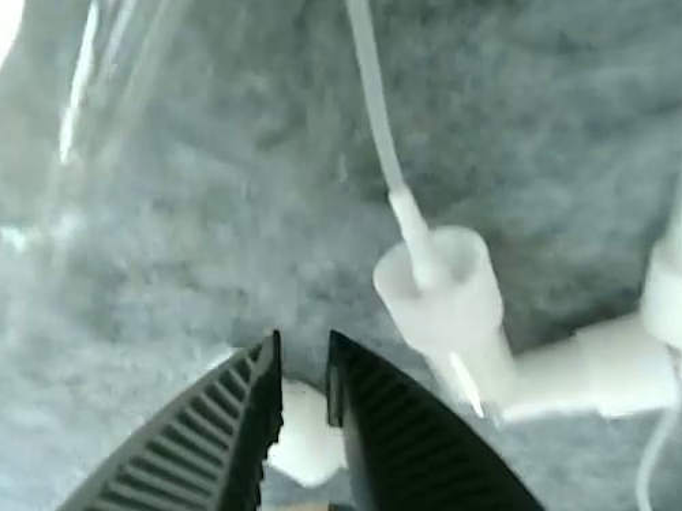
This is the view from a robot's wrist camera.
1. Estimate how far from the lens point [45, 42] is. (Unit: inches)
4 in.
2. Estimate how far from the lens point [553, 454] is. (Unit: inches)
7 in.
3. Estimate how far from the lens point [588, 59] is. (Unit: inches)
4 in.
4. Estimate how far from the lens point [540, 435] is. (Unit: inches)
7 in.
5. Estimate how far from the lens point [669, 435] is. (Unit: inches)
7 in.
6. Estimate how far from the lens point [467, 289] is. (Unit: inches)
5 in.
